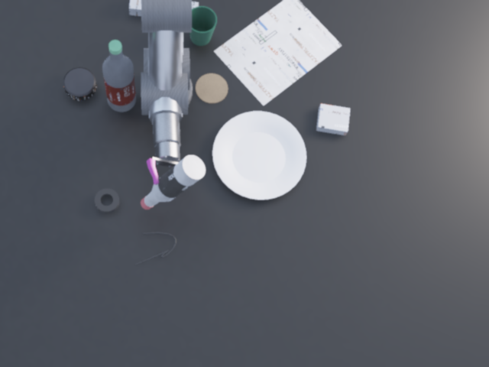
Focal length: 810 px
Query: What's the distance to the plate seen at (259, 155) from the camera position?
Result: Maybe 216 cm.
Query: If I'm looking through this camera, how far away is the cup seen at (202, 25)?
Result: That's 225 cm.
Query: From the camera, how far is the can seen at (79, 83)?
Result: Its depth is about 214 cm.
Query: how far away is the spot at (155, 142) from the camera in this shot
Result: 194 cm from the camera.
